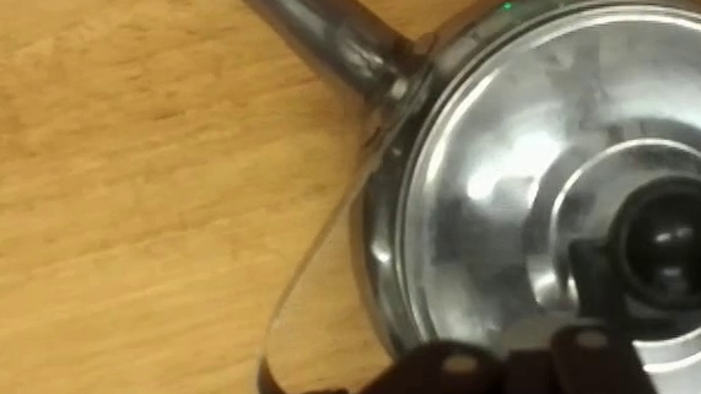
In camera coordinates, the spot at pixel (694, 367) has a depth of 17.3 cm.
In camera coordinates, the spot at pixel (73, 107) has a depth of 25.2 cm.
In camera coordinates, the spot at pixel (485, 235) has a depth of 17.7 cm.
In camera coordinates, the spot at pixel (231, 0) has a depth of 25.0 cm.
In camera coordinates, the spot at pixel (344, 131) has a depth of 25.4 cm.
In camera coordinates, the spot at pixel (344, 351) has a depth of 26.0 cm.
